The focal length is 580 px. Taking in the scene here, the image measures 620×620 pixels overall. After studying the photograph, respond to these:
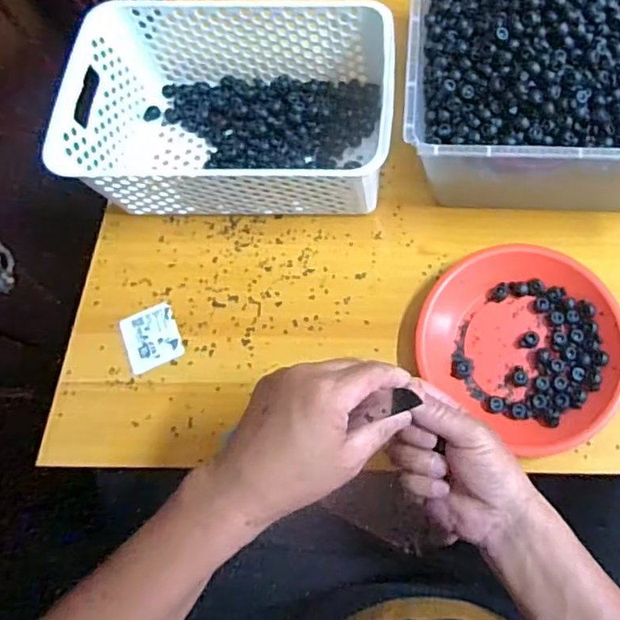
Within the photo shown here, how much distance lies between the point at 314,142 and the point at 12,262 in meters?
0.330

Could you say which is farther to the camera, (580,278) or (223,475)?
(580,278)

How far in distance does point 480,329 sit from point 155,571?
32.8cm

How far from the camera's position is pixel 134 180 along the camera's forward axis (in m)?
0.568

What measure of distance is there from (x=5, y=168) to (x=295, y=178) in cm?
30.3

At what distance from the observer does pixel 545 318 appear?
0.534 metres

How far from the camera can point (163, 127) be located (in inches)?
27.09

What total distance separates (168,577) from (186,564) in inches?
0.45

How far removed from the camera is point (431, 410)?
41.8 cm

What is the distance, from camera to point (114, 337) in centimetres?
62.6

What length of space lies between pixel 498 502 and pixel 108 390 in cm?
37.5

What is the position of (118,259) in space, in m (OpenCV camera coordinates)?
(-0.183, -0.057, 0.648)

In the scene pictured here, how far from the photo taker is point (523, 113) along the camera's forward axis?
497 mm

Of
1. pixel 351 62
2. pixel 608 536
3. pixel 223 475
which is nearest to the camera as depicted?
pixel 223 475

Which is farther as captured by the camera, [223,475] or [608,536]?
[608,536]

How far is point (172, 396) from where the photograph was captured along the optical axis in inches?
23.40

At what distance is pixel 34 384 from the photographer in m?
0.686

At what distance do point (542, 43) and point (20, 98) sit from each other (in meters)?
0.521

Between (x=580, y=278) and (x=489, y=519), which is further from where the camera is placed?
(x=580, y=278)

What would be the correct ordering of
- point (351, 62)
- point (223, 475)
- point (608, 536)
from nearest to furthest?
point (223, 475) → point (608, 536) → point (351, 62)

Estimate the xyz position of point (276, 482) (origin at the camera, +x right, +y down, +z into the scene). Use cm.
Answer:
(-1.3, 10.1, 37.7)

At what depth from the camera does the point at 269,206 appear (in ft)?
1.965

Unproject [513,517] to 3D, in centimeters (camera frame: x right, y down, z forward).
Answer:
(14.7, 14.4, 40.5)
